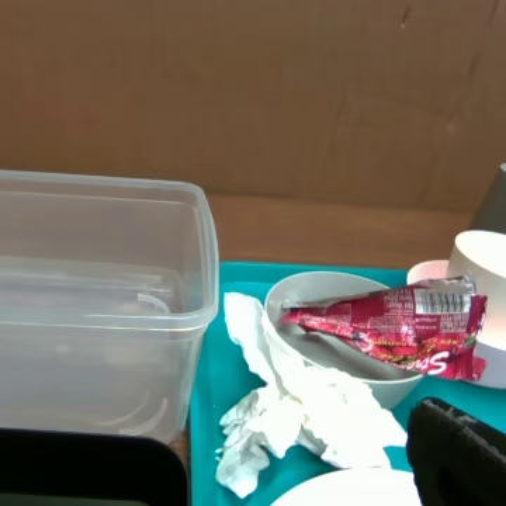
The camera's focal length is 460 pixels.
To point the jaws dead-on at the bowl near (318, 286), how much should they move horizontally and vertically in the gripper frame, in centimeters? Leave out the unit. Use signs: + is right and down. (10.0, 11.0)
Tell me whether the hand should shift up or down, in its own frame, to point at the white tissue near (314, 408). down
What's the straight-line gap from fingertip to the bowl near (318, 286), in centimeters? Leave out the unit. 28.5
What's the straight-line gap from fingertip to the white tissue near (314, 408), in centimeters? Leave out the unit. 18.8
